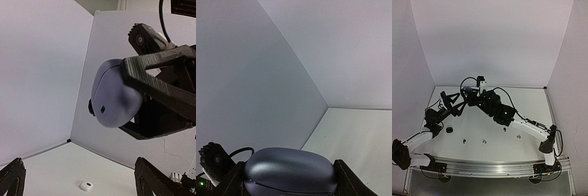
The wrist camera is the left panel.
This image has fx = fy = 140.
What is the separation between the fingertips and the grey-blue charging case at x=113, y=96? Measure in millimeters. Roughly 57 mm.
